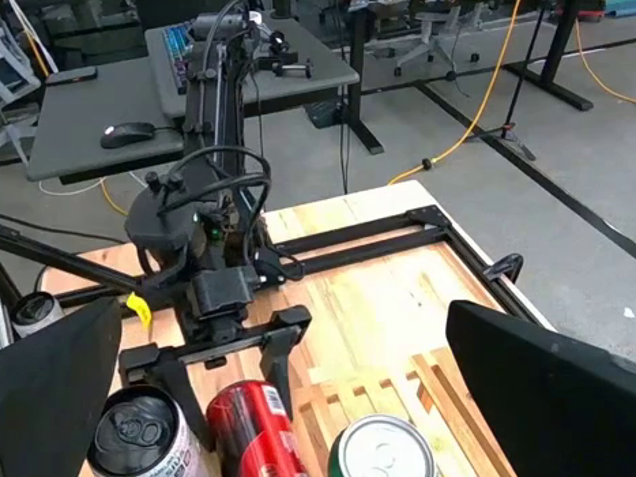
Is the green Sprite can located at x=379, y=453 right of the gripper or left of it? right
Tell me whether the jaws would still fall short of the green Sprite can located at x=379, y=453 once pushed 20 cm along their axis. No.
Tell me whether the green Sprite can located at x=379, y=453 is above or below the gripper axis in the wrist view, and how far. In centimeters, please. Digits only. Use signs: + is down. +14.9
